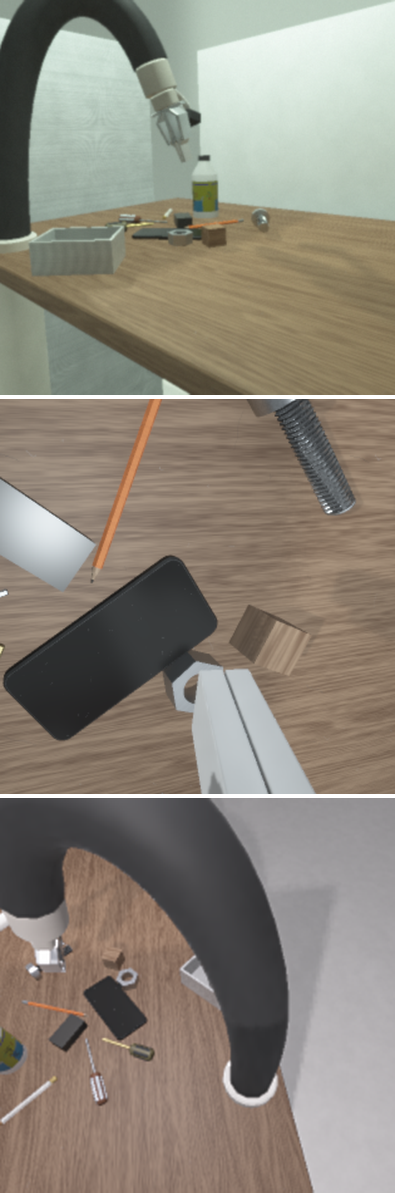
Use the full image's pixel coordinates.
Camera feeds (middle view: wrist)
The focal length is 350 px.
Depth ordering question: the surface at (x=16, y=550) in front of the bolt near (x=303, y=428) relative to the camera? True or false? true
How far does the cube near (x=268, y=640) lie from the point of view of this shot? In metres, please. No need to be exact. 0.25 metres
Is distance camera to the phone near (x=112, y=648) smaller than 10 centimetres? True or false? false
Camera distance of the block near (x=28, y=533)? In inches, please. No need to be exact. 7 inches
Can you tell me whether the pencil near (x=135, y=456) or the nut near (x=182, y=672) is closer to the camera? the pencil
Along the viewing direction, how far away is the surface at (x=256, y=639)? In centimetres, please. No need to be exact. 26 centimetres
